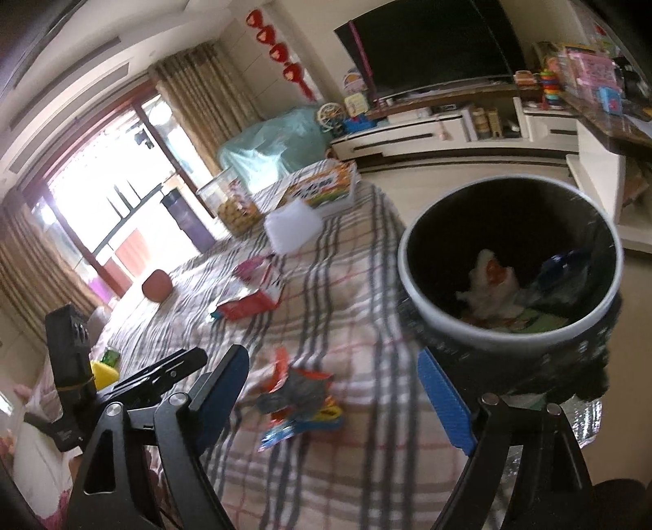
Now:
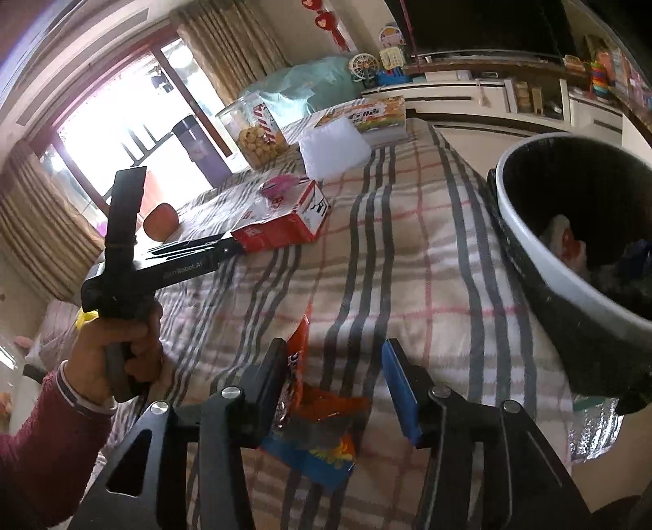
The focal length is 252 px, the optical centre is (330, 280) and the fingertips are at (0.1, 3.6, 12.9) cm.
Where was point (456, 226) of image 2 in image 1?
[371, 286]
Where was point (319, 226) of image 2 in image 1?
[279, 296]
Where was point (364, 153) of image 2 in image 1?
[317, 226]
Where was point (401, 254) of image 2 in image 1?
[336, 309]
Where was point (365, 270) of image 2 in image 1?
[313, 323]
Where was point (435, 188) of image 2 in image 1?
[361, 256]
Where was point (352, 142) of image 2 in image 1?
[306, 220]
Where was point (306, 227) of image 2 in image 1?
[269, 299]
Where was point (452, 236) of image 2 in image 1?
[368, 293]
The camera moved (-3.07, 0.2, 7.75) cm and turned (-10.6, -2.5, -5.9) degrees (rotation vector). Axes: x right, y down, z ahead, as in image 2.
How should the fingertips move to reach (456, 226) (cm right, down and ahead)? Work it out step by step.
Match in image 1: (371, 286)
Lens distortion: too large to triangulate
Estimated depth ≈ 13.7 cm
Right of the camera ≈ 7.7 cm
Down from the camera ≈ -3.2 cm
Offset = (right, down, depth) - fingertips = (7.7, -3.2, 13.7) - (0.1, 3.6, 12.9) = (7.6, -6.8, 0.8) cm
Between the fingers? no
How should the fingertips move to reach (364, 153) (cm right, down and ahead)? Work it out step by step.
Match in image 1: (317, 226)
Lens distortion: too large to triangulate
Estimated depth ≈ 25.3 cm
Right of the camera ≈ 3.8 cm
Down from the camera ≈ -14.1 cm
Offset = (right, down, depth) - fingertips = (3.8, -14.1, 25.3) - (0.1, 3.6, 12.9) = (3.7, -17.7, 12.4) cm
Between the fingers? no
